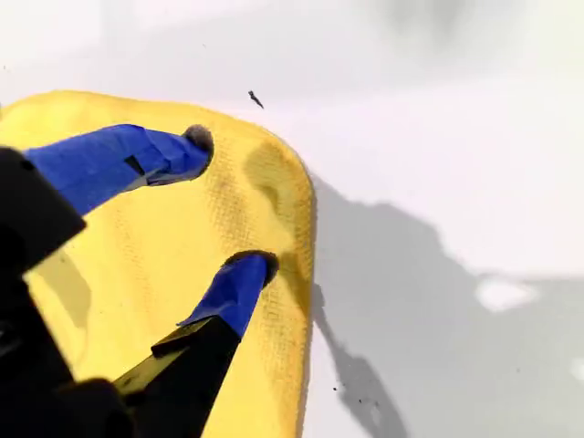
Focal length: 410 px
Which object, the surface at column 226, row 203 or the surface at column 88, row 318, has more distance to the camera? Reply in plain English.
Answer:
The surface at column 88, row 318 is deeper.
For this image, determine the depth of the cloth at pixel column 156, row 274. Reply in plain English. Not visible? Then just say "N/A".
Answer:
The depth is 196 mm.
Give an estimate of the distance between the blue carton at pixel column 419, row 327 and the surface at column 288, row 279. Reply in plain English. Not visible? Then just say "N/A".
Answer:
N/A
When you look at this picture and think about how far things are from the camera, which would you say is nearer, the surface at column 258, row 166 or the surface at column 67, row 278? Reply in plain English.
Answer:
The nearer one is the surface at column 258, row 166.
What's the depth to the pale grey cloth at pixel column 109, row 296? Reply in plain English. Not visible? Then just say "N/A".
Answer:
N/A
